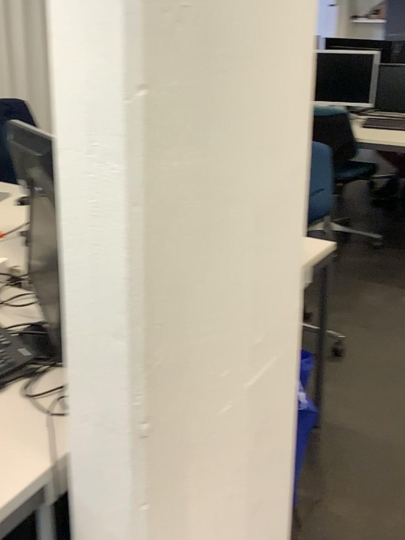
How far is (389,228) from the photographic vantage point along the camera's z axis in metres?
4.67

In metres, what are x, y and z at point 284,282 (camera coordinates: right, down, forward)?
(0.19, 0.03, 1.69)

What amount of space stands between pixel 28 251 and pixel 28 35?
10.3ft

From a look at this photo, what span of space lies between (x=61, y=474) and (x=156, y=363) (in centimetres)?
36

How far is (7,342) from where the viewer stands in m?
1.73

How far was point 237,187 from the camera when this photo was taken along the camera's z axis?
1.37m

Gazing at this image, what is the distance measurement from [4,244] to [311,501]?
1.33 m

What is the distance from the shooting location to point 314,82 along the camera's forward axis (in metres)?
4.84

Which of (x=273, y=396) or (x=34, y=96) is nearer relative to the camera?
(x=273, y=396)

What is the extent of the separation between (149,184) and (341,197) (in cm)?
381

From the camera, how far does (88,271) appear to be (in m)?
1.14

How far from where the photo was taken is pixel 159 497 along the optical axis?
4.43 feet

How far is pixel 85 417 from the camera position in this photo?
1268 millimetres

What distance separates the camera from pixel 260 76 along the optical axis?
1368 mm

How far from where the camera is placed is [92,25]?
38.9 inches

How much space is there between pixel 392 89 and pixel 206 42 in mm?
3821

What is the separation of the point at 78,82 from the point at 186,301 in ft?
1.45

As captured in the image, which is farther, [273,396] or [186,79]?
[273,396]

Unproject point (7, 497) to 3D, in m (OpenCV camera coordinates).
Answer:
(-0.34, 0.40, 1.27)

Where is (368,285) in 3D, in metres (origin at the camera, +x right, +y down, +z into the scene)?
(0.91, 0.08, 4.04)

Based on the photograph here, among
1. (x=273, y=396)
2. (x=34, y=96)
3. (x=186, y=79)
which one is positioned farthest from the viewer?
(x=34, y=96)

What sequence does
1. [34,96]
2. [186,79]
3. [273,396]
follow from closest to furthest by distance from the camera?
[186,79] → [273,396] → [34,96]
